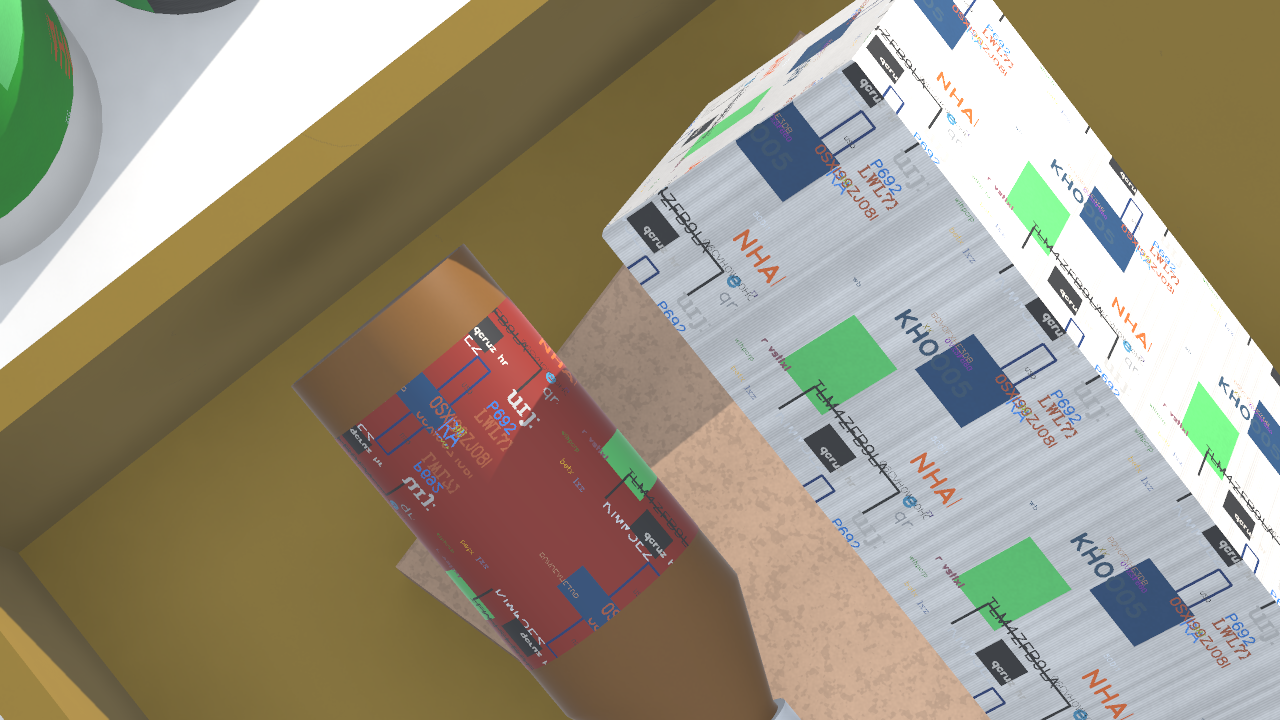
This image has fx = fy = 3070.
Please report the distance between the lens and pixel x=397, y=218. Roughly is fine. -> 72 cm.
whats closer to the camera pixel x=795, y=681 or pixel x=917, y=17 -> Pixel x=917, y=17.
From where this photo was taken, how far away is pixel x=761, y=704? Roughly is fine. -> 68 cm.
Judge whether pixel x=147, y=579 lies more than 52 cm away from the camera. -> Yes.
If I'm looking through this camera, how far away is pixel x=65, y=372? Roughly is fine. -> 64 cm.
